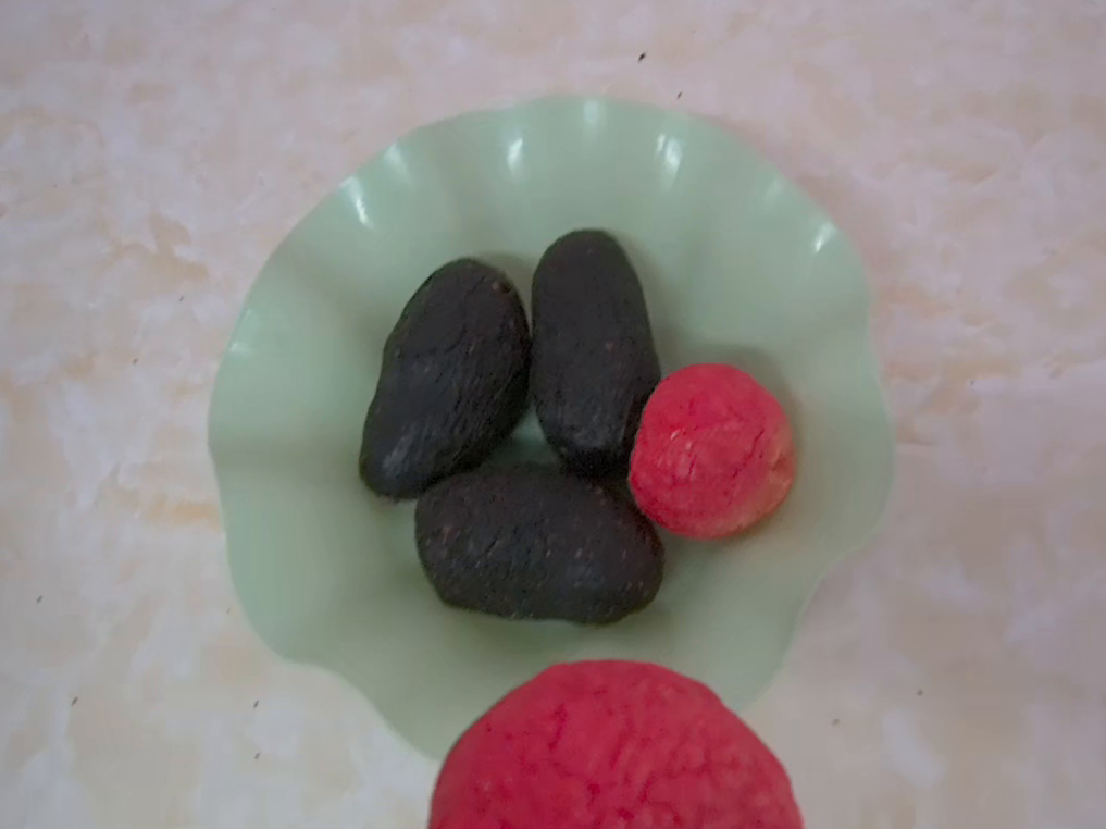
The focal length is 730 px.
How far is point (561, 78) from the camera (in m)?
0.369
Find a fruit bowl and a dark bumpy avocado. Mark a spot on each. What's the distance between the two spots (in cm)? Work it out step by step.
Fruit bowl: pixel (752, 273), depth ≈ 27.3 cm
Dark bumpy avocado: pixel (455, 373), depth ≈ 25.9 cm
Difference across the image ≈ 11.4 cm
Depth difference = 27.3 - 25.9 = 1.4 cm
Total distance = √(difference across the image² + depth difference²) = √(11.4² + 1.4²) = 11.5 cm
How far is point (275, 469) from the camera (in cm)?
24.8
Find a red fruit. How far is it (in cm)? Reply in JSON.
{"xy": [613, 813], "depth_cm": 7.0}
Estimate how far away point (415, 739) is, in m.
0.207
